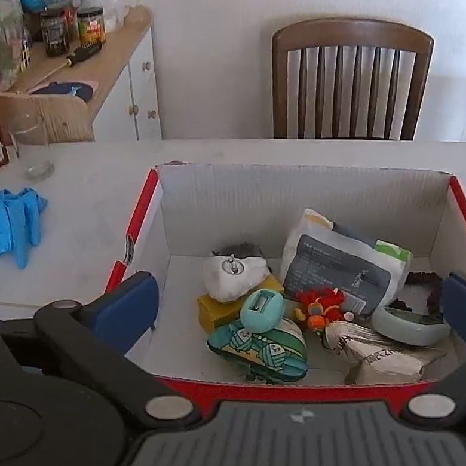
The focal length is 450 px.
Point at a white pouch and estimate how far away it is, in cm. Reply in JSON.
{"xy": [235, 276], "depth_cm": 35.1}
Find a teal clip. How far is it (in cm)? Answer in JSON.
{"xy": [263, 309], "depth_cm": 32.0}
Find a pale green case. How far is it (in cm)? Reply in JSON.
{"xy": [411, 324], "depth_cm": 30.3}
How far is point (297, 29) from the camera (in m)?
1.112
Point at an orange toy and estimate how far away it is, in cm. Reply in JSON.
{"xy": [321, 306], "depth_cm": 35.2}
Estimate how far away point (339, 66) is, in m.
1.228
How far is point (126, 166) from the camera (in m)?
0.578
